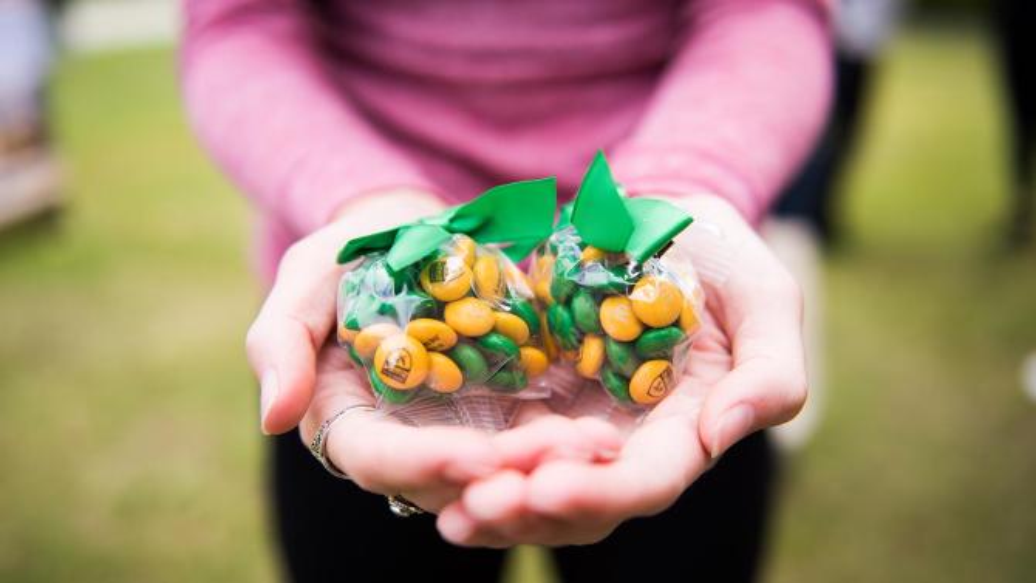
Q1. What's the range from the camera to the silver ring @ [323, 441], in m?
A1. 0.291

Q2. What's the range from the camera to point [415, 16], in m?
A2. 0.359

Q3. What's the range from the camera to point [739, 127], in m?
A3. 0.342

Q4. What's the range from the camera to the clear plastic bag @ [446, 334], in m?
A4. 0.309

